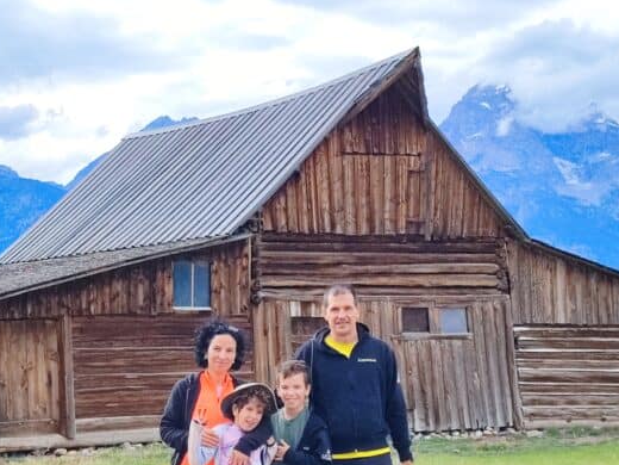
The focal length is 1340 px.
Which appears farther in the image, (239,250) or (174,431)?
(239,250)

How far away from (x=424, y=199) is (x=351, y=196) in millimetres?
1639

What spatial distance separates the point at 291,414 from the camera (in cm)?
790

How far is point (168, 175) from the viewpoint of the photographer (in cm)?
3113

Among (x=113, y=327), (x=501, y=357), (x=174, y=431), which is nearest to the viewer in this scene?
(x=174, y=431)

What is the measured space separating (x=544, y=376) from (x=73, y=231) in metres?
11.4

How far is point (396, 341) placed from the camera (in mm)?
26601

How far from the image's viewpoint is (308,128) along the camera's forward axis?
2780 cm

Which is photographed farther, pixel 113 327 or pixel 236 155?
pixel 236 155

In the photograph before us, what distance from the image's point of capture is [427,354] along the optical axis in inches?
1061

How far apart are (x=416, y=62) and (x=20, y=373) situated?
33.1 ft

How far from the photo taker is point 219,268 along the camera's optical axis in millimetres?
24867

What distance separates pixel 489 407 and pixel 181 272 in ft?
23.6

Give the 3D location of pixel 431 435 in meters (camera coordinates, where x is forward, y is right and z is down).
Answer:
(26.60, 2.41, 4.01)

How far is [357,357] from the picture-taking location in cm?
810

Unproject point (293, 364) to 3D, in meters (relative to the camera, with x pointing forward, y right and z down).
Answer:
(7.93, -0.10, 0.78)

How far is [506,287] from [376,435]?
20.3 meters

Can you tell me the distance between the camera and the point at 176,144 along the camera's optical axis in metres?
33.6

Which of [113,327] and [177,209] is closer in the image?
[113,327]

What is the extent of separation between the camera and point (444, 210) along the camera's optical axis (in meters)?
27.5

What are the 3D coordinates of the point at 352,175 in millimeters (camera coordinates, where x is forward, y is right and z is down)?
(26601, 857, -1118)

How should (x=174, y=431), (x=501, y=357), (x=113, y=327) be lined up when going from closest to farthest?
(x=174, y=431) < (x=113, y=327) < (x=501, y=357)

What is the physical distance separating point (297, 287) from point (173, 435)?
17.9 metres
